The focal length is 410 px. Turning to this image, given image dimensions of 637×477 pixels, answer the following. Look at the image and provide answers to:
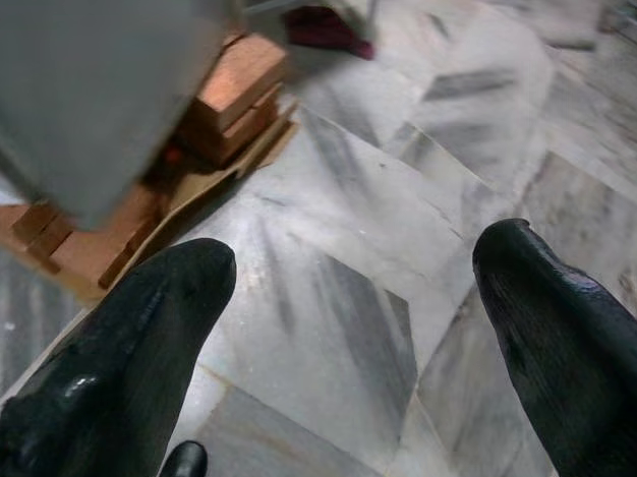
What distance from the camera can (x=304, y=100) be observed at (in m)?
1.001

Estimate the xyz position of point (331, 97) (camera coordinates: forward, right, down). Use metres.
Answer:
(1.022, 0.032, -0.350)

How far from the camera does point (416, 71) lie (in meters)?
1.124

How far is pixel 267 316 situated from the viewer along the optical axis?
0.777 metres

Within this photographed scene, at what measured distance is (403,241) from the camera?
90.3 cm

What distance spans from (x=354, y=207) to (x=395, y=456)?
48.8 cm

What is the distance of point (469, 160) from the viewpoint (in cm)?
103.4

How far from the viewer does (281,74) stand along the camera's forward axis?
2.688 ft

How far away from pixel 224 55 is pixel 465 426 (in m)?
0.821

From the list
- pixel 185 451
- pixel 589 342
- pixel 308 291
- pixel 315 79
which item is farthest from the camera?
pixel 315 79

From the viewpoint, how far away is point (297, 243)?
852 mm

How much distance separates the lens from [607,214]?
3.487ft

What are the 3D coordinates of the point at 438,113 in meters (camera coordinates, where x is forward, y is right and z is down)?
(1.076, 0.312, -0.326)

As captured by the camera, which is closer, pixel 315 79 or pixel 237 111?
pixel 237 111

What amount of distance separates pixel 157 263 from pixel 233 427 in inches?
27.22

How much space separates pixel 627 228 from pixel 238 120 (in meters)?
1.002

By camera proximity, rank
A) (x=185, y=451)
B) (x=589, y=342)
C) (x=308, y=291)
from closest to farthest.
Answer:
(x=589, y=342)
(x=185, y=451)
(x=308, y=291)

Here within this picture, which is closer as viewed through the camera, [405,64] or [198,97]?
[198,97]

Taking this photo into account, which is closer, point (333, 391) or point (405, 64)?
point (333, 391)

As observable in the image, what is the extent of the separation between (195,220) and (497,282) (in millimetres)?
796

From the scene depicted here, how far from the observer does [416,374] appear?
79.4 cm

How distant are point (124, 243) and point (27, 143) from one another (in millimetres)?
291

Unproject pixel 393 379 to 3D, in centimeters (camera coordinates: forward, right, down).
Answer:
(78.0, 14.1, 26.6)
